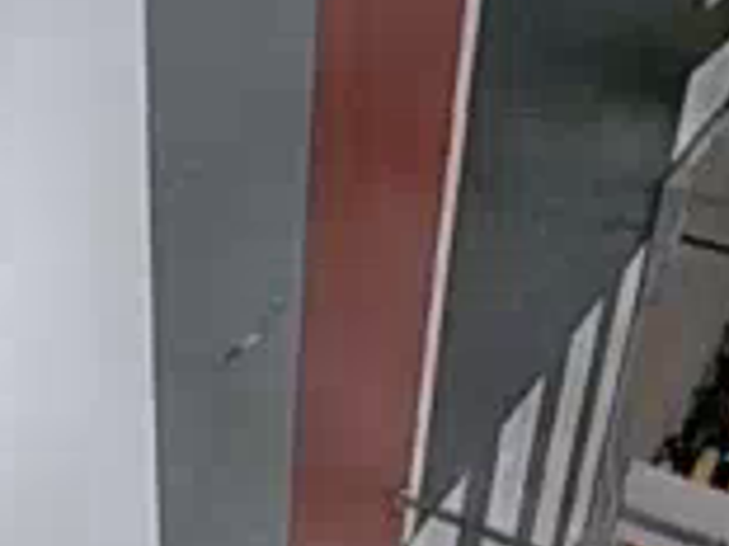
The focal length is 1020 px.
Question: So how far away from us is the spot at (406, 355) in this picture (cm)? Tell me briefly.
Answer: Roughly 334 cm from the viewpoint.

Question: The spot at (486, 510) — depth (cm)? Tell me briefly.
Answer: About 474 cm.

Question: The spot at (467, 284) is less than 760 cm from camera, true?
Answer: Yes

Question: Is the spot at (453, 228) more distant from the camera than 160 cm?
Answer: Yes

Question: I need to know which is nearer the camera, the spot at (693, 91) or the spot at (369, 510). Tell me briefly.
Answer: The closer one is the spot at (369, 510).

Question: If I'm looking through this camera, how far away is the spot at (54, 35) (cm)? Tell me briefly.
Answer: The camera is 37 cm from the spot at (54, 35).

